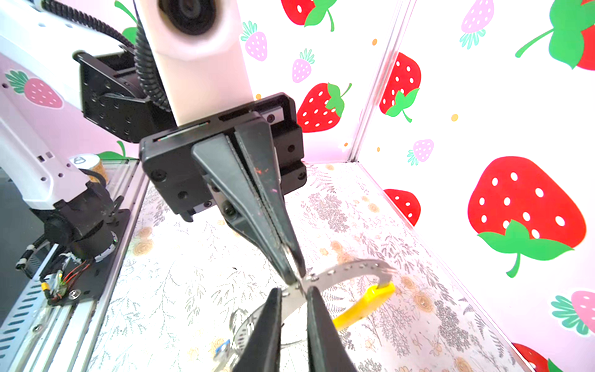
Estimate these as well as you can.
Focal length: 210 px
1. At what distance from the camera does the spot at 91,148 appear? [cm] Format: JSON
{"value_cm": 60.6}
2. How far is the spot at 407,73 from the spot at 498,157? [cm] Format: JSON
{"value_cm": 34.1}
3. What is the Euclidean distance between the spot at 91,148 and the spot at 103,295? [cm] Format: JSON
{"value_cm": 44.4}
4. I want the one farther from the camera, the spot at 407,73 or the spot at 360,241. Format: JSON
{"value": "spot at 407,73"}
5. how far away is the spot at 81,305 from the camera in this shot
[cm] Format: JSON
{"value_cm": 35.6}
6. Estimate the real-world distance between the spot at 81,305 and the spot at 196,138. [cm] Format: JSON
{"value_cm": 44.7}
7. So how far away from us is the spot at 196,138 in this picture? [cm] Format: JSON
{"value_cm": 12.0}
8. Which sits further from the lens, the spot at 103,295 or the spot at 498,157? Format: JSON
{"value": "spot at 498,157"}
